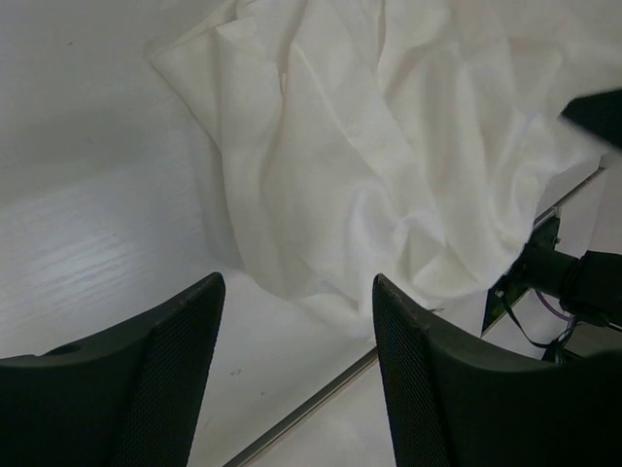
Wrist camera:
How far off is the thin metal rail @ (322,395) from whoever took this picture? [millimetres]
357 millimetres.
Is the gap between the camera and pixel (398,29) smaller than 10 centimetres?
Nope.
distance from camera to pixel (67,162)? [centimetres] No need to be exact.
17 centimetres.
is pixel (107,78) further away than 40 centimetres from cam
Nope.
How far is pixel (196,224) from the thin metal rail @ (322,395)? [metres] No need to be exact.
0.22 metres.
